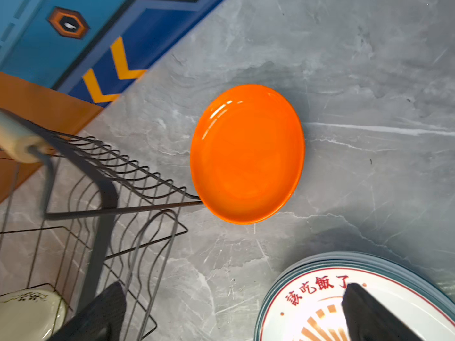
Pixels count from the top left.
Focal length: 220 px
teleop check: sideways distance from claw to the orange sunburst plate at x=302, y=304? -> Right by 6.5 cm
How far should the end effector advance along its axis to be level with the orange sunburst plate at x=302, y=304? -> About 6.7 cm
